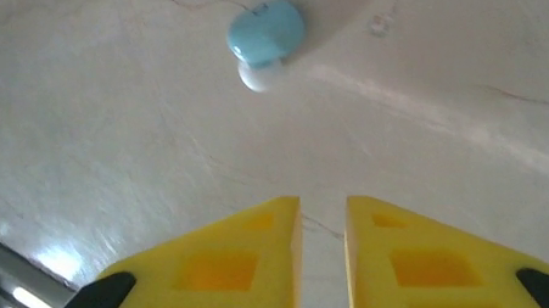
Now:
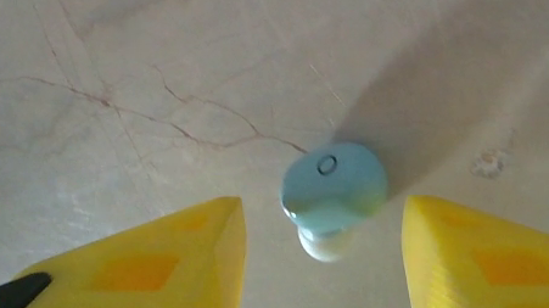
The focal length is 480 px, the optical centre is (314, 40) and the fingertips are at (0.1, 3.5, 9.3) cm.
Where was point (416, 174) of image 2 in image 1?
[328, 33]
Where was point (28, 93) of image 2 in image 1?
out of view
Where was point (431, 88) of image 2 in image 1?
out of view
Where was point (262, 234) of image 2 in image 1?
[217, 79]
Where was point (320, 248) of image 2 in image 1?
[252, 80]
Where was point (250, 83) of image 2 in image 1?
out of view
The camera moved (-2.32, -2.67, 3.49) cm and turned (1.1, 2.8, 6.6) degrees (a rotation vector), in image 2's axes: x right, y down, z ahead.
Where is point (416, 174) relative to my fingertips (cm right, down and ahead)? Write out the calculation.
Match in image 1: (328, 33)
Lens distortion: small
Without the rotation = (328, 33) rotated by (-1.1, -2.8, -6.6) degrees = (304, 42)
Shift in y = 42 - 174 = -132 px
Pixels from centre = 42 - 40 = 2 px
Depth = (focal length · move down - pixels from centre · move ahead) / shift = (480 · (-2.67) - 2 · 3.49) / (-132) = (-1281.6 - 6.98) / (-132) = -1288.58 / (-132) = 9.8 cm
Right of the camera = (x - centre x) · depth / focal length = (416 - 314) · 9.8 / 480 = 2.1 cm
Down from the camera = (y - centre y) · depth / focal length = (174 - 40) · 9.8 / 480 = 2.7 cm
From the fingertips = (right, down, depth) - fingertips = (2.1, 2.7, 9.8) - (0.1, 3.5, 9.3) = (2.0, -0.8, 0.5) cm
Between the fingers? maybe
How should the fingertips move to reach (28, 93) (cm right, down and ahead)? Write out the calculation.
Match in image 1: out of view, so can't triangulate
Estimated depth ≈ 12.3 cm
Right of the camera = (x - centre x) · depth / focal length = (28 - 314) · 12.3 / 480 = -7.3 cm
Down from the camera = (y - centre y) · depth / focal length = (93 - 40) · 12.3 / 480 = 1.4 cm
From the fingertips = (right, down, depth) - fingertips = (-7.3, 1.4, 12.3) - (0.1, 3.5, 9.3) = (-7.4, -2.1, 3.0) cm
Between the fingers? no
